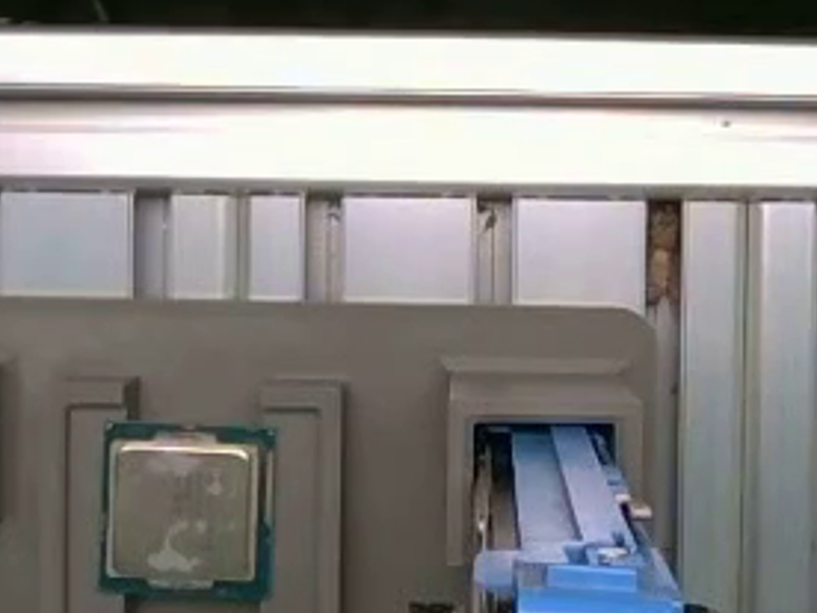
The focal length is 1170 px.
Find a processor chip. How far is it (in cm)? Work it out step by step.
Location: (187, 490)
Endpoints: (183, 592), (189, 427)
Size in pixels = sqrt((189 - 183)^2 + (592 - 427)^2) = 165 px
True size ≈ 3.6 cm
Depth = focal length * true size / size in pixels = 1170 * 3.6 / 165 = 25.5 cm
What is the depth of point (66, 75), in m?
0.268
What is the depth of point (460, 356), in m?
0.264
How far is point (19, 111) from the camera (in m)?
0.270
